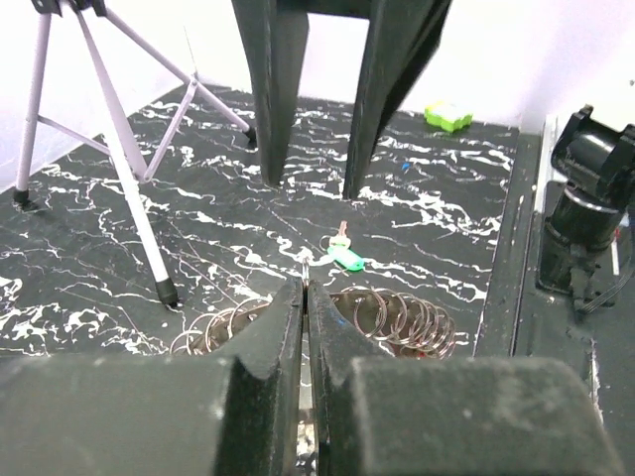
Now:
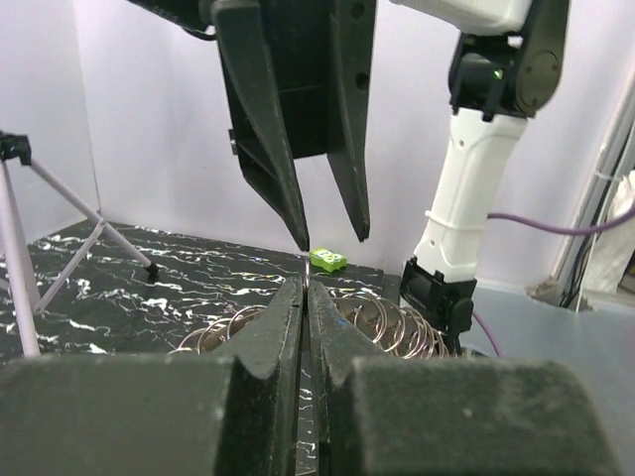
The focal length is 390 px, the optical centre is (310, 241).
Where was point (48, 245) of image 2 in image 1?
[152, 113]
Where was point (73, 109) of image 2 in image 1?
out of view
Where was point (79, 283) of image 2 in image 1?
[183, 150]
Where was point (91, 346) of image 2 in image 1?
[199, 214]
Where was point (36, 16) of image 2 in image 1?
out of view
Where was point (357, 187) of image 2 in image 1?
moved
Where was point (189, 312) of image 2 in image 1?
[291, 180]
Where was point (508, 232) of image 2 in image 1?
out of view
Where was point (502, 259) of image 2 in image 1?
out of view
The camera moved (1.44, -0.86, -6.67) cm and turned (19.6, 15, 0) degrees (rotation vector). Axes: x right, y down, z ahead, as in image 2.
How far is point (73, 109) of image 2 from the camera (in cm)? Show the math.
Match in image 1: out of view, so can't triangulate
Depth by eye: about 83.4 cm
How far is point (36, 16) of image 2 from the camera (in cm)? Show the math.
Match in image 1: out of view, so can't triangulate
Depth by eye: about 71.2 cm
